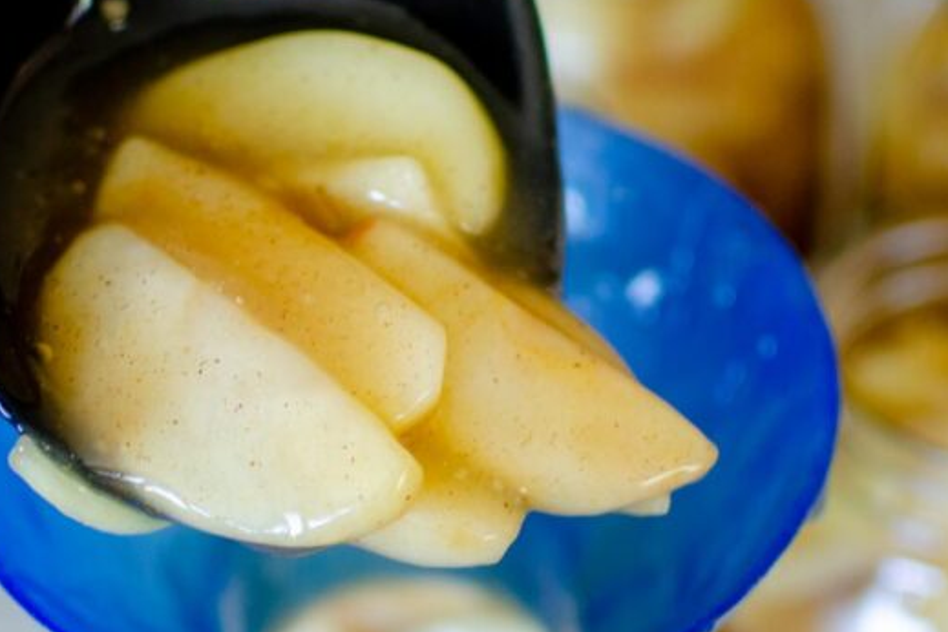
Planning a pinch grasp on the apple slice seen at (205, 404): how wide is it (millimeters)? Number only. 28
